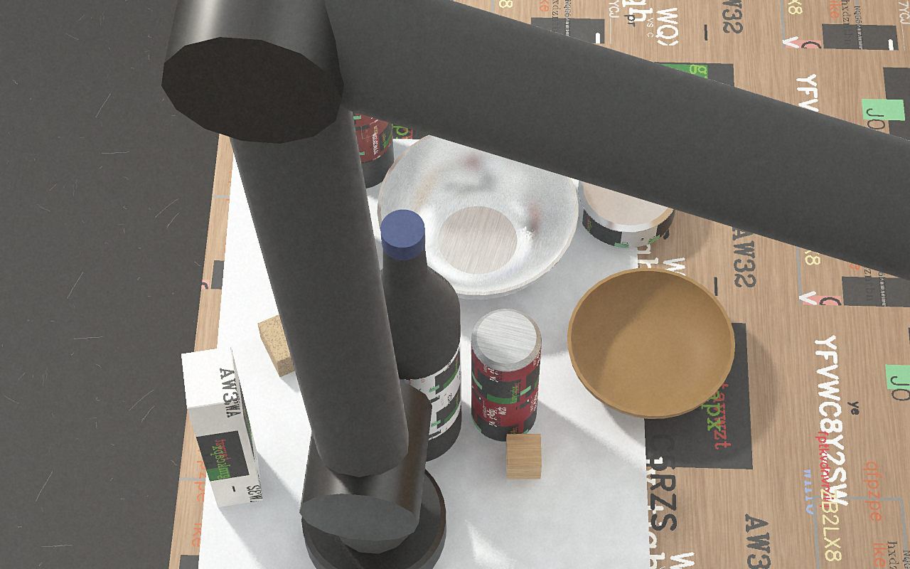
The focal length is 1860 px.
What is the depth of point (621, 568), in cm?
144.3
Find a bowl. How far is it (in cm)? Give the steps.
Location: (482, 215)
Edge pixels: (378, 196), (564, 252)
Apparent size = √((564 - 378)² + (252 - 196)²) = 194 px
True size ≈ 16.2 cm
Depth = focal length × true size / apparent size = 1860 × 16.2 / 194 = 155.3 cm
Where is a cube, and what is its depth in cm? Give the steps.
Location: (523, 456)
Edge pixels: (523, 434), (523, 478)
Apparent size = 478 - 434 = 44 px
True size ≈ 3.5 cm
Depth = focal length × true size / apparent size = 1860 × 3.5 / 44 = 148.0 cm
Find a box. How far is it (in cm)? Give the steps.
Location: (222, 425)
Edge pixels: (194, 433), (249, 420)
Apparent size = √((249 - 194)² + (433 - 420)²) = 57 px
True size ≈ 4.1 cm
Depth = focal length × true size / apparent size = 1860 × 4.1 / 57 = 133.8 cm
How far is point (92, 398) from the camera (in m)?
2.335
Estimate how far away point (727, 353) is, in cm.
150.2
